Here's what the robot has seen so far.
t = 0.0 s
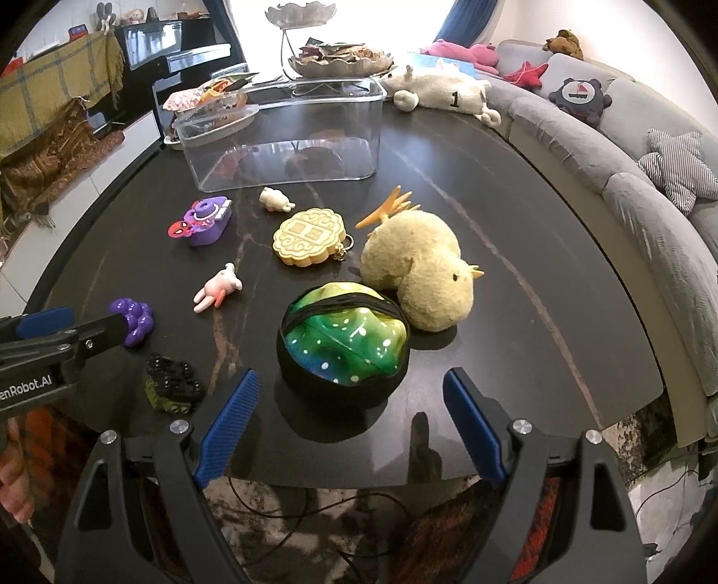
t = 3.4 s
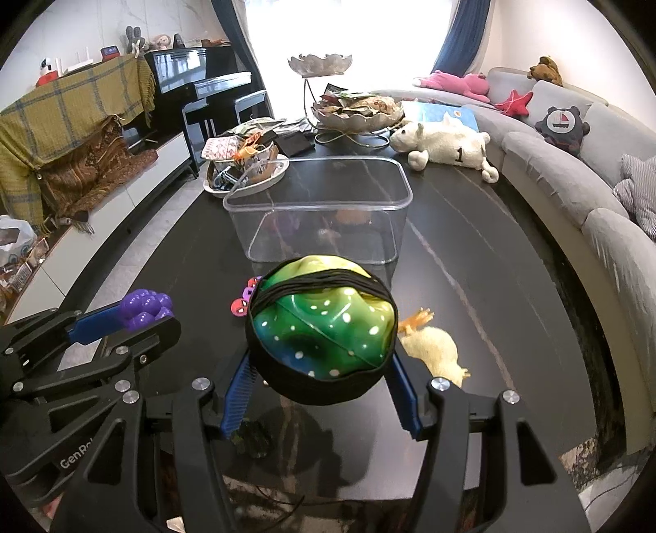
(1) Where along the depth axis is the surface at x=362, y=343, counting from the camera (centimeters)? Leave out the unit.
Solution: 7.7
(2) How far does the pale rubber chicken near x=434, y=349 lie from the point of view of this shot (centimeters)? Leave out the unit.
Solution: 18.5
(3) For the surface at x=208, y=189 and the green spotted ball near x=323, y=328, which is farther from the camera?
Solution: surface at x=208, y=189
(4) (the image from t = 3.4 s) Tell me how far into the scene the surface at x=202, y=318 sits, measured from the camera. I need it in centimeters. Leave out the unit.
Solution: 29.1
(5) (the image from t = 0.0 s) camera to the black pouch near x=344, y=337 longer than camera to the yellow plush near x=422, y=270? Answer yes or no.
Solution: no
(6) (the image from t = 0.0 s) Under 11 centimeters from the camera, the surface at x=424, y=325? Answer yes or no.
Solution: no
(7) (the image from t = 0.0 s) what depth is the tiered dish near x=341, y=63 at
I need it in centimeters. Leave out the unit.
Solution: 47.2
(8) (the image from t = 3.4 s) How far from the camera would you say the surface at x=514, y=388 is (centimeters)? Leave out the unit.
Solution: 18.4
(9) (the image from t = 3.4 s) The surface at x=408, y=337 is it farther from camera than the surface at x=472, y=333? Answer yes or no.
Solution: no
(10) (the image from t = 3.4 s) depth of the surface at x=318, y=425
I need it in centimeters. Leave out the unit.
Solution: 19.5
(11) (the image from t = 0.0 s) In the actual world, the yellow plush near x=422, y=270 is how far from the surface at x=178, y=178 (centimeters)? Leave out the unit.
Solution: 37.6
